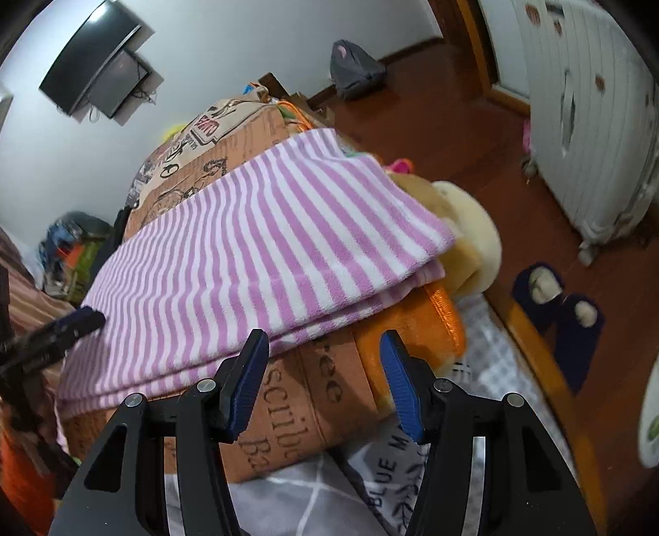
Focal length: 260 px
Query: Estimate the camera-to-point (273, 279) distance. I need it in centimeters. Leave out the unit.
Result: 14.3
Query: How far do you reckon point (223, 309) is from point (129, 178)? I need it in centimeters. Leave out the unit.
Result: 190.4
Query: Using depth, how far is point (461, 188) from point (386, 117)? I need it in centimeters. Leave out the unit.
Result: 61.4
